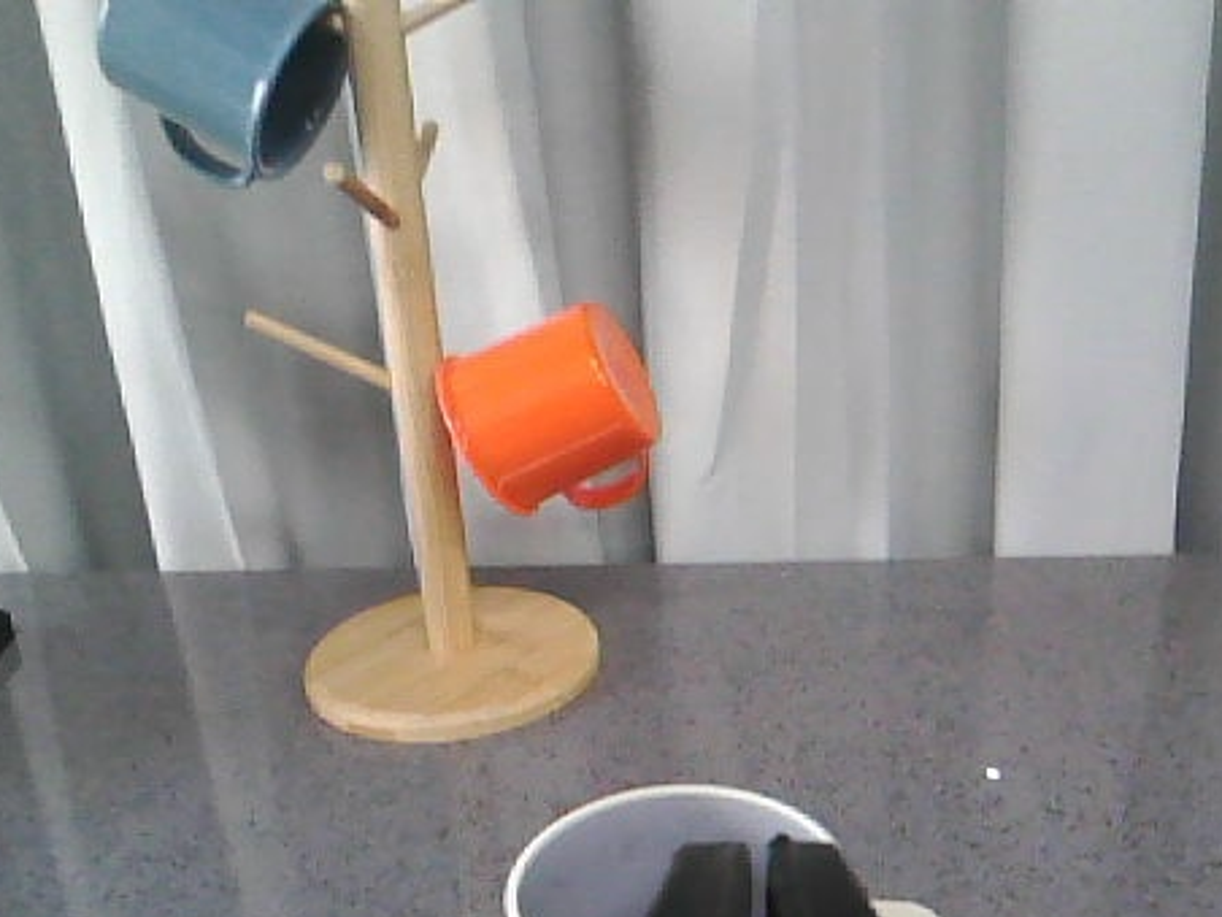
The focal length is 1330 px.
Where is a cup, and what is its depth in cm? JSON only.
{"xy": [552, 407], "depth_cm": 53.0}
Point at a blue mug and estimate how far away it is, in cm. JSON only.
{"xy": [239, 79], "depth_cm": 47.8}
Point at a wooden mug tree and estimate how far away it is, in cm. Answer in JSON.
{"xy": [463, 661], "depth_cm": 59.8}
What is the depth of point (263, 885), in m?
0.48
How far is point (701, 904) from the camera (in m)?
0.10
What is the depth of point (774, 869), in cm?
10.7
